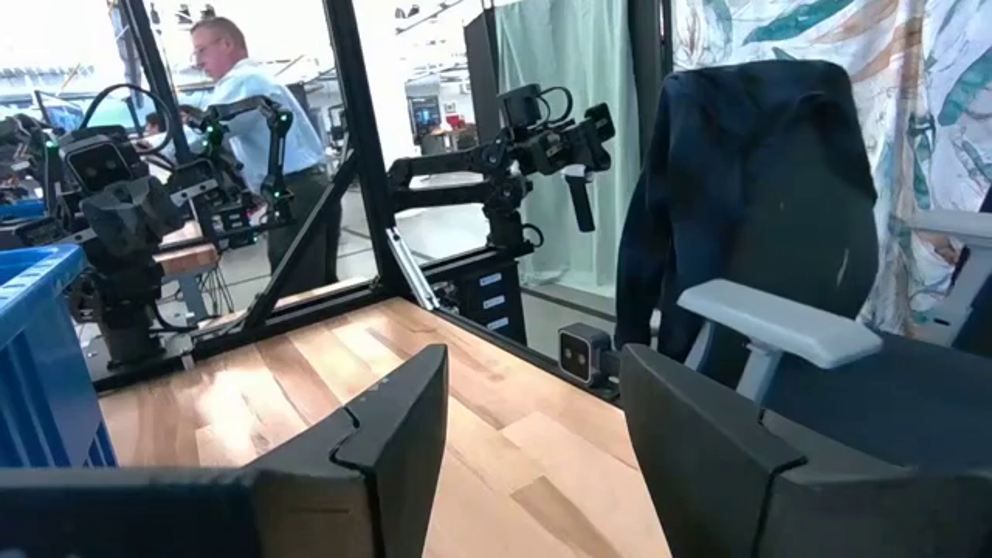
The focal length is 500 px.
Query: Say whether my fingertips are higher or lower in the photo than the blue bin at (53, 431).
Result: Higher.
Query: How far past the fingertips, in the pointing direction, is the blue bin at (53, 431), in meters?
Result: 0.160 m.
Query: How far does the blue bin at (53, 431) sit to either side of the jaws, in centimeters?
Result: Left by 28.7 cm.
